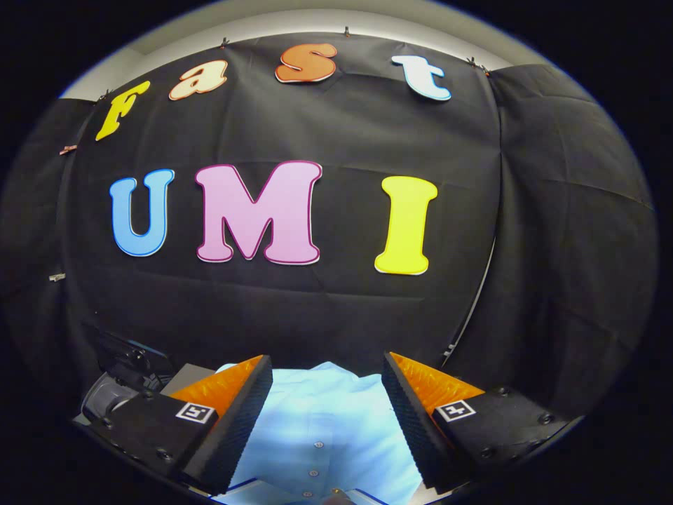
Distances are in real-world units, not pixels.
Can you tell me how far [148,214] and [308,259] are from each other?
549 mm

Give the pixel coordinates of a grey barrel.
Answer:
(118, 386)

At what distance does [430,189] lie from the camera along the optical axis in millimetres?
574

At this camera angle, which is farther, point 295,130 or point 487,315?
point 487,315

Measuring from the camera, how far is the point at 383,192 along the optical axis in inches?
22.58

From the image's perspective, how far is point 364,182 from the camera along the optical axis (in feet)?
1.862

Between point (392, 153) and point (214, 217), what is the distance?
526 millimetres

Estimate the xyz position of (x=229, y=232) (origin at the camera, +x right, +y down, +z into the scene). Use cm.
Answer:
(-29.0, -6.5, 57.5)

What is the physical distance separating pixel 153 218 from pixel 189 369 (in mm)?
553

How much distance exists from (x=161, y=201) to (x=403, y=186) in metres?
0.713

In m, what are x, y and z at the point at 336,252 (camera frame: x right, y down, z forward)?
(-0.001, 0.001, 0.594)

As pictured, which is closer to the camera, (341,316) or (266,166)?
(266,166)

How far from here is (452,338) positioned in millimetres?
667

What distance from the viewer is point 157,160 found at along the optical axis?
1.683 feet

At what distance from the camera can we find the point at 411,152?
558 millimetres

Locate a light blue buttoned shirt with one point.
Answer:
(324, 428)

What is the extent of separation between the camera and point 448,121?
54.1 centimetres

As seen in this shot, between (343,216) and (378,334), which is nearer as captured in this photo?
(343,216)

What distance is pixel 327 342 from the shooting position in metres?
0.639
